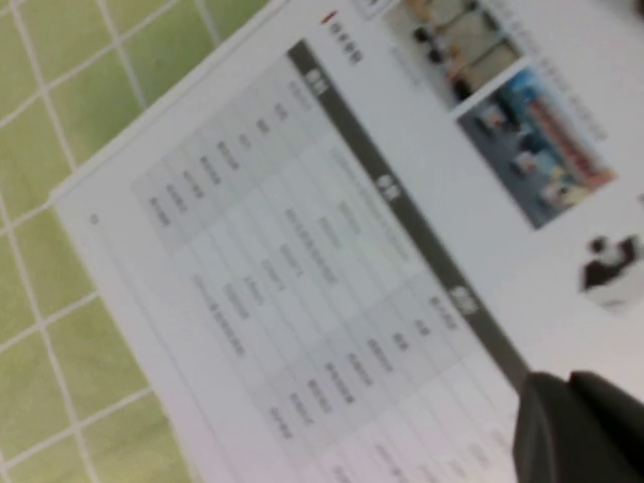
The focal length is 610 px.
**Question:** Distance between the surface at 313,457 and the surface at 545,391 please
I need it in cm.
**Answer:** ~13.1 centimetres

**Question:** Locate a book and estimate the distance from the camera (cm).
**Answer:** 333,252, 22.4 centimetres

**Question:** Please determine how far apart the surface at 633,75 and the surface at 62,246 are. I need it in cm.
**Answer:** Looks like 23.9 centimetres.

